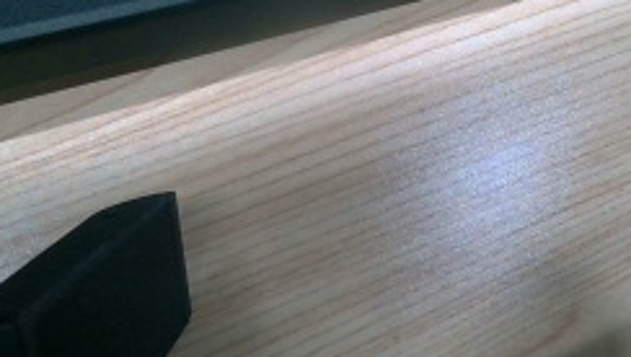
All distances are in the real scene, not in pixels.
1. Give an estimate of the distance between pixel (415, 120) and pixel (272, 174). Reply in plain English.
I get 4.1 centimetres.
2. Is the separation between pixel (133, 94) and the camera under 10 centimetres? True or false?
False
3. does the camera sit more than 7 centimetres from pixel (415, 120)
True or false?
True
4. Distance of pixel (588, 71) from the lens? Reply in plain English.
I'd say 16.1 centimetres.
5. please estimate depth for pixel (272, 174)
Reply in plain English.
I'd say 13.9 centimetres.
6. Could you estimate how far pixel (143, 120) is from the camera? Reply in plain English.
Roughly 14.5 centimetres from the viewpoint.
